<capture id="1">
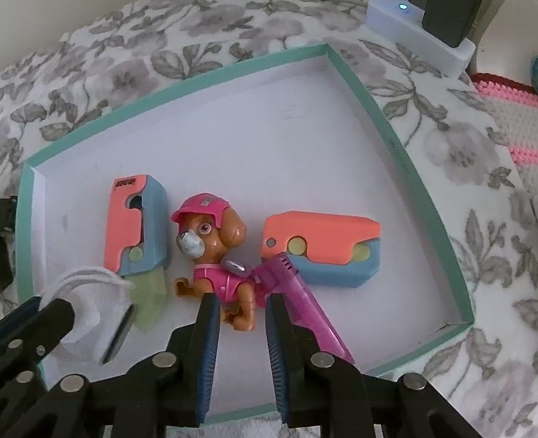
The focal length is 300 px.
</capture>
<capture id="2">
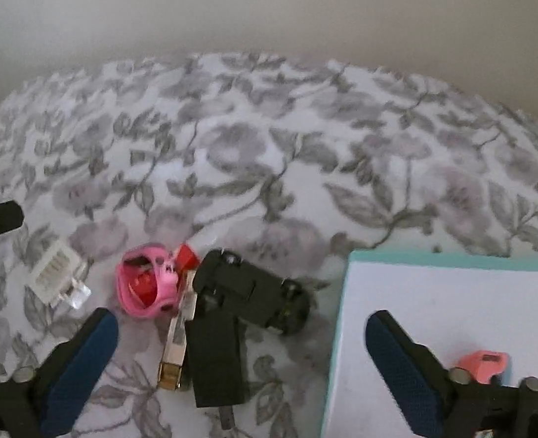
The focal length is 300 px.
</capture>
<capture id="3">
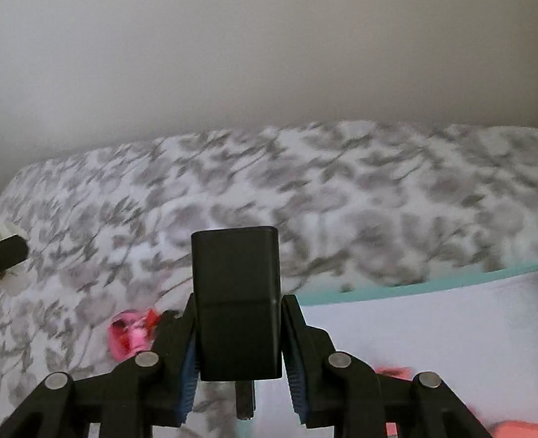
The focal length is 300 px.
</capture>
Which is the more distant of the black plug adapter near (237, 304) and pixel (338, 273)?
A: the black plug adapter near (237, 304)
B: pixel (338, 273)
B
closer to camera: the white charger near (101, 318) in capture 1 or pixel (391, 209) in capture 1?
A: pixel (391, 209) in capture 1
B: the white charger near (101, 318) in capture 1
B
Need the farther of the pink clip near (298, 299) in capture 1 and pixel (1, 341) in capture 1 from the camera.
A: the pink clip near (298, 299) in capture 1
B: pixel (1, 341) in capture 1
A
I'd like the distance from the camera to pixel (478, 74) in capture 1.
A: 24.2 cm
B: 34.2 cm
A
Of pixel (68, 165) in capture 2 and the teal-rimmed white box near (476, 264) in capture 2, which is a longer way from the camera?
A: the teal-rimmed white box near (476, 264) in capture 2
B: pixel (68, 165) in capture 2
B
